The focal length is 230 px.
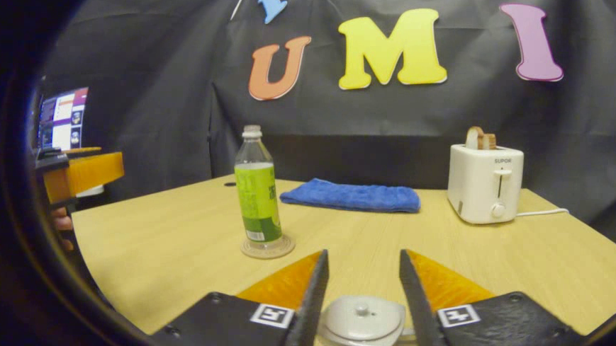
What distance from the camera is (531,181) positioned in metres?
0.41

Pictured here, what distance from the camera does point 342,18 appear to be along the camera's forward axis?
640 millimetres

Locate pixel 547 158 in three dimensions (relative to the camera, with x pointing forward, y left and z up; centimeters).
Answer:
(35.9, -65.3, 2.7)

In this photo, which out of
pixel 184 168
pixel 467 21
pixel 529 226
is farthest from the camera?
pixel 184 168

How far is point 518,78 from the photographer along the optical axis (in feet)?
1.14

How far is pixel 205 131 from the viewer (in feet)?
3.38

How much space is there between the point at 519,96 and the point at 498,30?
242mm

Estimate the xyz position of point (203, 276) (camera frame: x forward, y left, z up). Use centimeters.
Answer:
(25.9, 15.4, -16.1)

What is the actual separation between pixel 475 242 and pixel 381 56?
63.5 centimetres

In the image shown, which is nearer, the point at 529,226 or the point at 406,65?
the point at 529,226

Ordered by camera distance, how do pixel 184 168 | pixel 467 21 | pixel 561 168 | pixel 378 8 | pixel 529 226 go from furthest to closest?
pixel 184 168, pixel 378 8, pixel 467 21, pixel 561 168, pixel 529 226

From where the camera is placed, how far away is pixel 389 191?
1.839 ft

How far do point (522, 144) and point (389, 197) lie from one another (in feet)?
1.39

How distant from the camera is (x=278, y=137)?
0.83m

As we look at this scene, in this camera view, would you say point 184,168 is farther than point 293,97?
Yes

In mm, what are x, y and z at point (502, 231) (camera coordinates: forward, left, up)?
(283, -338, -136)

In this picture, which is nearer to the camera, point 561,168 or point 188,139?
point 561,168

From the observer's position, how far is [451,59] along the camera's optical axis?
463mm

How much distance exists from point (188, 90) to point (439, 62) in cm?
105.7

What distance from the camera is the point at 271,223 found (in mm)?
330

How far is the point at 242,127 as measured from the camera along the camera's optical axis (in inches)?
36.90

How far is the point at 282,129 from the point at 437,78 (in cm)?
56.2

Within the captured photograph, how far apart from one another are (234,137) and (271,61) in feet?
1.35
